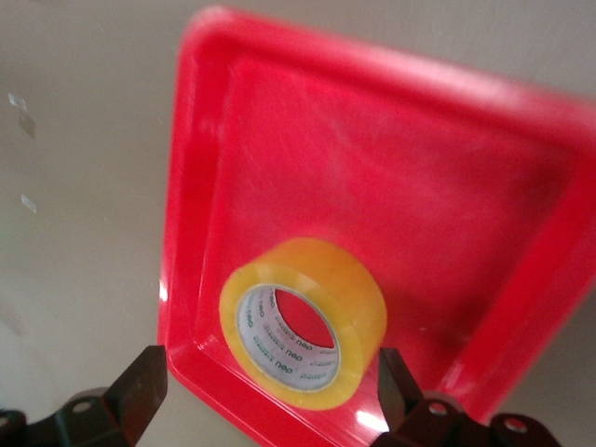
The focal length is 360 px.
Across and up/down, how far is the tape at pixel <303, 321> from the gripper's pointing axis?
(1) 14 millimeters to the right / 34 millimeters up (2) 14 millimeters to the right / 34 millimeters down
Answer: (2)
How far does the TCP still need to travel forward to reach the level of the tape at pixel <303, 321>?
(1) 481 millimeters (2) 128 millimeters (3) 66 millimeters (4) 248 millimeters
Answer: (2)
